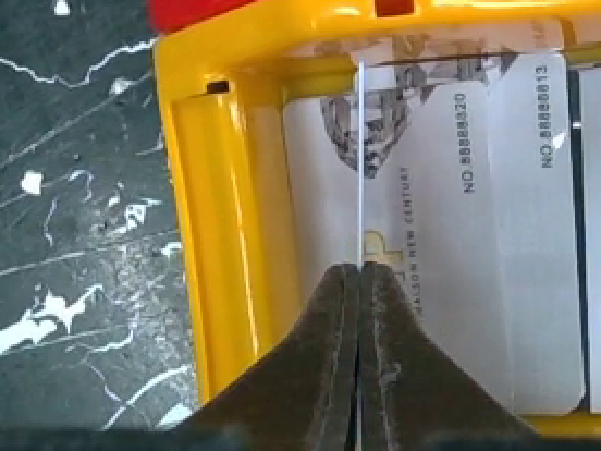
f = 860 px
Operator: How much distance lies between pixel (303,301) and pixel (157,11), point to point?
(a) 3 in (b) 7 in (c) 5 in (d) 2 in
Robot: a
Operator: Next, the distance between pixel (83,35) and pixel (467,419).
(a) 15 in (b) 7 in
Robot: b
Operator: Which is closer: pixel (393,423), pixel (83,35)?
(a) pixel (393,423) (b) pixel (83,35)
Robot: a
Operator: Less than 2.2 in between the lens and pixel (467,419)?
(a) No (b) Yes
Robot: a
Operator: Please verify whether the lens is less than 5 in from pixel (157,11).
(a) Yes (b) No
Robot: b
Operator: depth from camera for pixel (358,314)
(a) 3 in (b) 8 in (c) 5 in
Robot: c
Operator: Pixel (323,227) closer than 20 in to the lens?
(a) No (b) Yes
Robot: b
